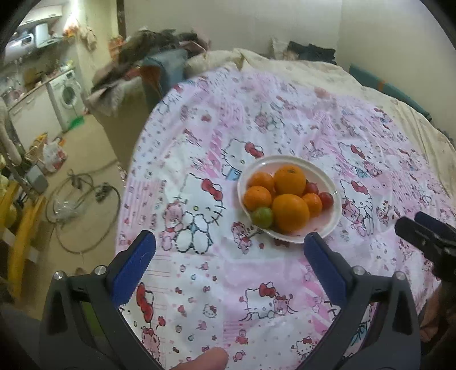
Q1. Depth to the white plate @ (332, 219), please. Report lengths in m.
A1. Approximately 0.264 m.

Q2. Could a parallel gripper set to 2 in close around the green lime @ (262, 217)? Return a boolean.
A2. True

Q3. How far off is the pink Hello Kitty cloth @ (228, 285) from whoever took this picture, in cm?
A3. Approximately 20.2 cm.

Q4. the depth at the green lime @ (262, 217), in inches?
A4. Approximately 9.5 in.

